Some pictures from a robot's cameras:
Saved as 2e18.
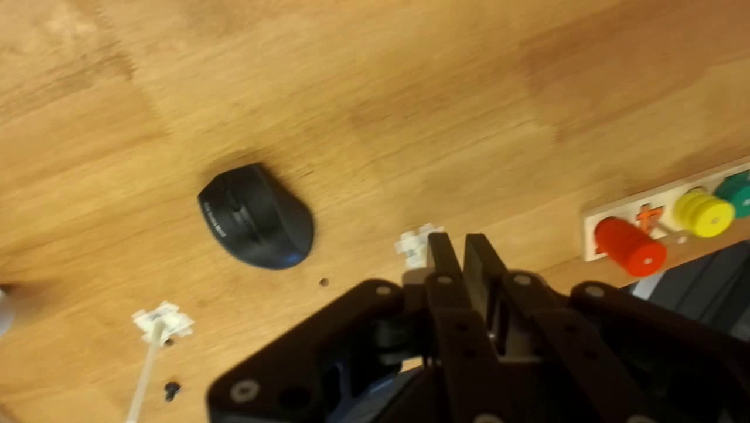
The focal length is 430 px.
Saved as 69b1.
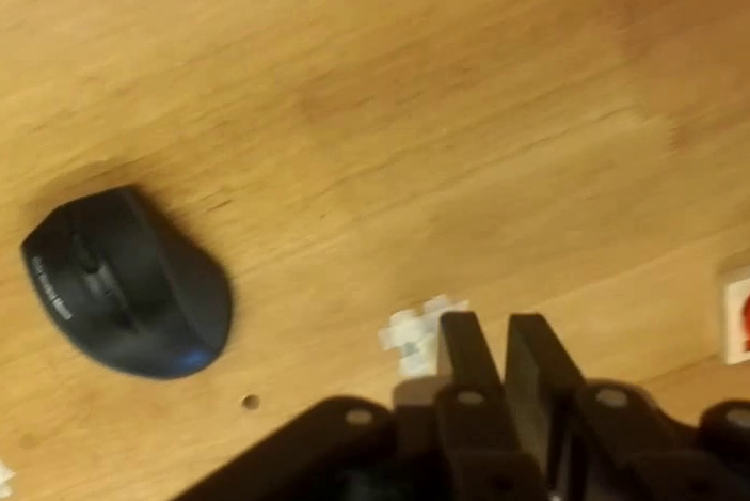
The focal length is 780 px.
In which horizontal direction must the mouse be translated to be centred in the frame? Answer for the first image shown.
right
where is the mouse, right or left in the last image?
left
